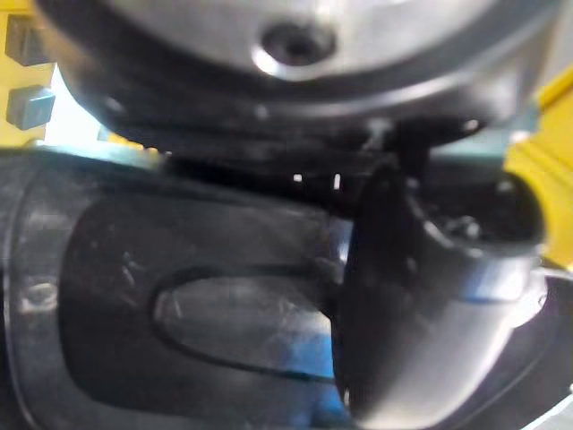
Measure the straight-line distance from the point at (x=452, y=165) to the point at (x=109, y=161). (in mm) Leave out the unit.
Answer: 91
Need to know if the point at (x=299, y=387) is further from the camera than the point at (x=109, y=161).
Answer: Yep
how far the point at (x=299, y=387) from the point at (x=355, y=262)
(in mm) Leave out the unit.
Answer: 70
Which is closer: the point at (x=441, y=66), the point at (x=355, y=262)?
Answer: point at (x=441, y=66)
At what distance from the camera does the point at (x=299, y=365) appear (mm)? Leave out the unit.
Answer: 104
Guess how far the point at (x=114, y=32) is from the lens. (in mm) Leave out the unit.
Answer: 41
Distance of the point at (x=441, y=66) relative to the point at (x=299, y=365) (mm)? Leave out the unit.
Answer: 103
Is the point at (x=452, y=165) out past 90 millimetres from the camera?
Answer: Nope
